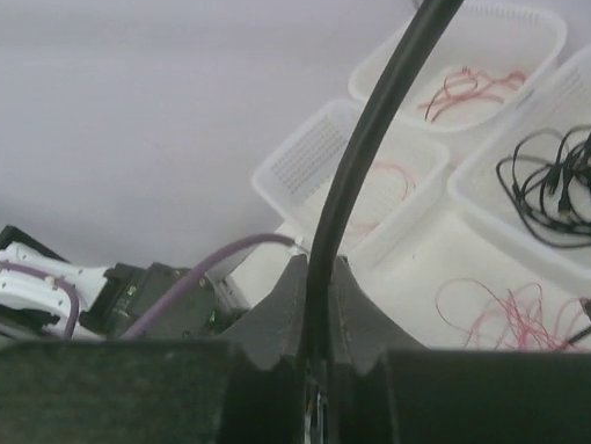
viewer distance to the point at <230, 170>: 0.913 meters
the point at <483, 187> distance from viewpoint: 0.685 meters
the point at <130, 182> depth from viewpoint: 0.830 meters
